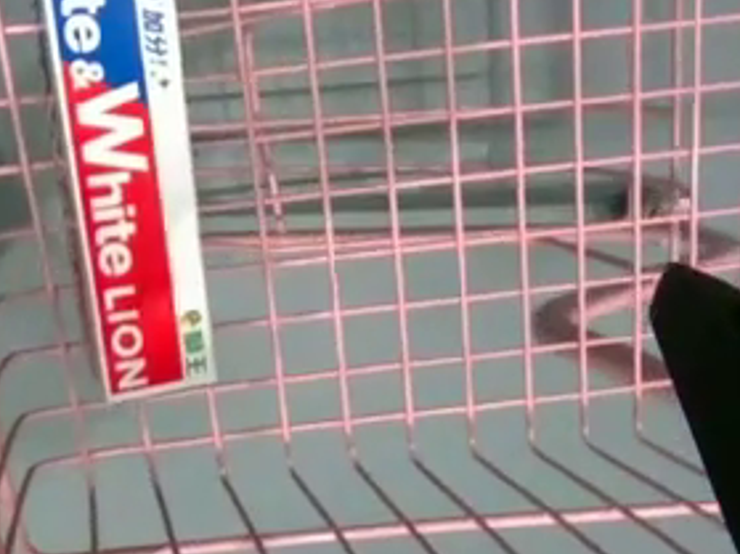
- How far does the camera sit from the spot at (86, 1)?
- About 22.9 cm.
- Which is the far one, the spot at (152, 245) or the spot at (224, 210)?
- I'd go with the spot at (224, 210).
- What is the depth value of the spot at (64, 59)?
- The spot at (64, 59) sits about 22.7 cm away.
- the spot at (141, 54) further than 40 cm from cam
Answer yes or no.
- no
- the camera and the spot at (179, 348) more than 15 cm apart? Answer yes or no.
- yes
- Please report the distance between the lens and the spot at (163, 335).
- About 25.5 cm.
